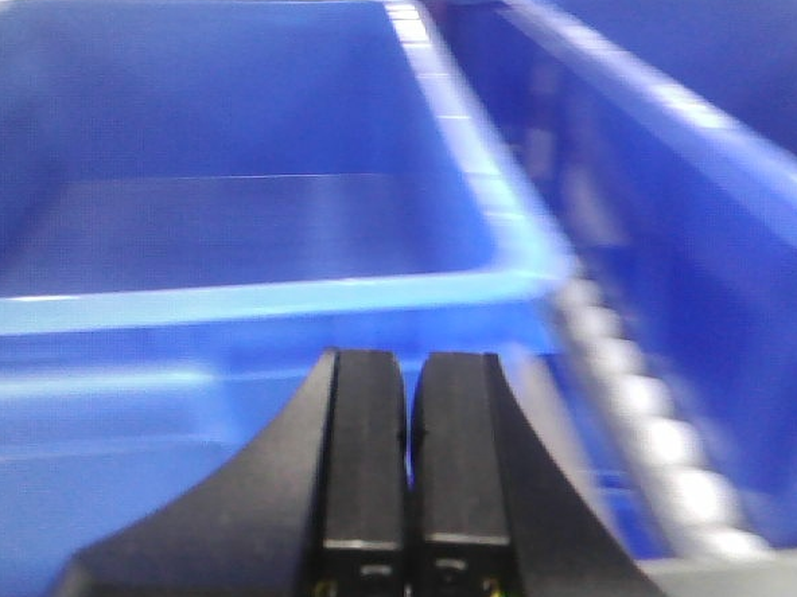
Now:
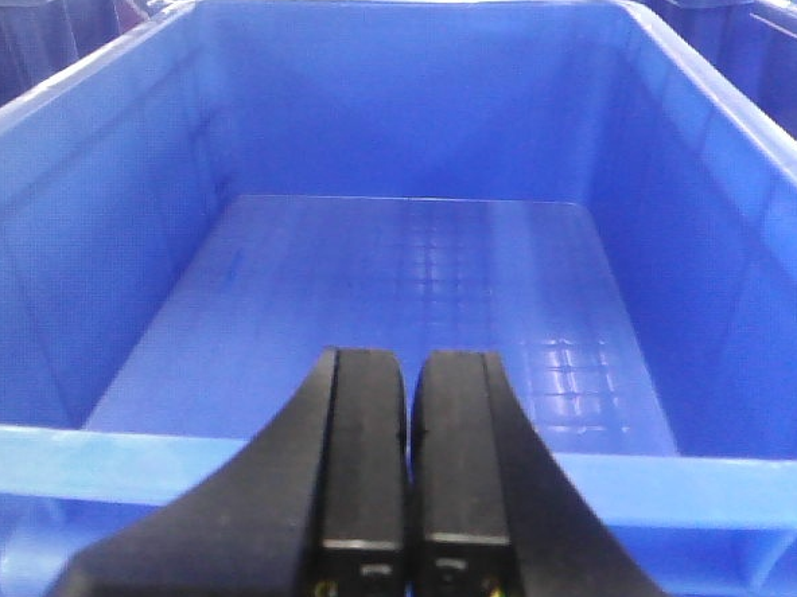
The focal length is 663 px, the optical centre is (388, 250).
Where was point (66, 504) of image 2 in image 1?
out of view
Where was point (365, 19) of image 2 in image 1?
[174, 17]
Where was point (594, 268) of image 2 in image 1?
[387, 225]
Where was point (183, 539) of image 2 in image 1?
on the gripper
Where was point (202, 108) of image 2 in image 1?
[21, 100]
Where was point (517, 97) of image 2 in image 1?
[316, 83]
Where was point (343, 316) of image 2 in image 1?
[165, 278]
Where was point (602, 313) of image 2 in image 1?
[388, 260]
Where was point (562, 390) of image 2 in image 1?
hidden
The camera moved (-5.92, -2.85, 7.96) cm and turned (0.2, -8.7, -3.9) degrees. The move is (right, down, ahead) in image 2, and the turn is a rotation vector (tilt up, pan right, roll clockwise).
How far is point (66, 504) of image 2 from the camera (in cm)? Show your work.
Same point in image 1: out of view, so can't triangulate
Depth by eye ≈ 13.8 cm
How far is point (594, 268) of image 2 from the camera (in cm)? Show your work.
Same point in image 1: (387, 225)
Lens distortion: small
Corrected for the turn = (387, 225) rotated by (-0.2, 8.7, 3.9) degrees = (490, 230)
Parallax in x = 490 − 594 = -104 px
Pixels from centre = 490 − 388 = 102 px
Depth = (focal length × move right − pixels from centre × move ahead) / parallax = (663 × (-5.92) − 102 × 7.96) / (-104) = (-3924.96 − 811.92) / (-104) = -4736.88 / (-104) = 45.5 cm
